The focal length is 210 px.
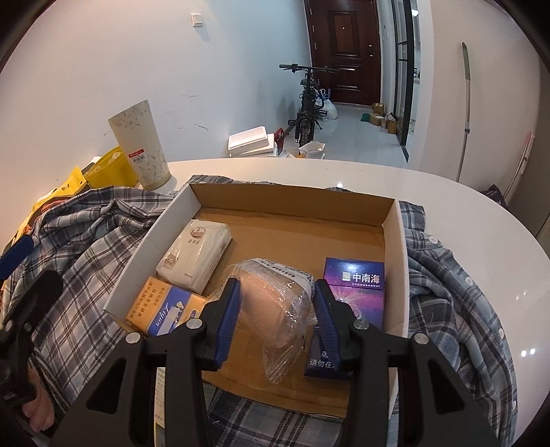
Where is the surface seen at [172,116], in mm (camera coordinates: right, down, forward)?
(-486, -539, 818)

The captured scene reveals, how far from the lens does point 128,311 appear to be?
0.163 metres

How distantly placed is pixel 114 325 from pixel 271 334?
186 mm

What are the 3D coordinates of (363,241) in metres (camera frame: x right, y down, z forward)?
(0.089, 0.011, 0.198)

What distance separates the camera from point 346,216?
21.0 centimetres

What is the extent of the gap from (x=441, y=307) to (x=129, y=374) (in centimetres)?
20.3

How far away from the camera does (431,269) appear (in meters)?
0.152

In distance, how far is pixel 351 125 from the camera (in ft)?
7.945

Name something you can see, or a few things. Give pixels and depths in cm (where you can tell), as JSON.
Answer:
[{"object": "clear plastic packet", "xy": [275, 303]}, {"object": "plaid shirt", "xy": [86, 240]}, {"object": "white table", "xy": [463, 213]}, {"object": "purple carton", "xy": [354, 285], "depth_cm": 15.1}, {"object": "bicycle", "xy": [305, 102], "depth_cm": 202.1}, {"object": "open cardboard box", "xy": [392, 220], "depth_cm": 17.5}]

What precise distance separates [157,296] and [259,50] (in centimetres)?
197.5

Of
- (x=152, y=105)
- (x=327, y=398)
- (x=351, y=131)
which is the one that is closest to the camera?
(x=327, y=398)

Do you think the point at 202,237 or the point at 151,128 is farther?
the point at 151,128

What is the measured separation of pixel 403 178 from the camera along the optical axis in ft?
0.953

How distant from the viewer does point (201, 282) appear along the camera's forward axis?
18.0cm

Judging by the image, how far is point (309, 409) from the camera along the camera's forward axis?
89 mm

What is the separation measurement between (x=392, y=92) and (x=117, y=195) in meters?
3.130

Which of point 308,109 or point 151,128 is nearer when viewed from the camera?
point 151,128

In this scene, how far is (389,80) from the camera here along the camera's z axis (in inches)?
84.47
